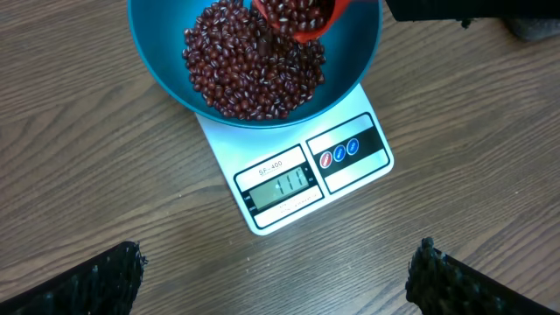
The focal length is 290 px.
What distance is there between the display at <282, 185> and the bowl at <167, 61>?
13.8 cm or so.
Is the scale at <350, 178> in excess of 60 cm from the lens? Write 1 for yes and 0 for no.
0
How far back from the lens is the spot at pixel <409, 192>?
28.8 cm from the camera.
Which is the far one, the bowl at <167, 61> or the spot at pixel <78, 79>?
Farther: the spot at pixel <78, 79>
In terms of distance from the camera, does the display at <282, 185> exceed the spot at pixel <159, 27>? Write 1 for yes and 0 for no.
1
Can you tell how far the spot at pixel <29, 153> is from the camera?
I'd estimate 26.1 cm.
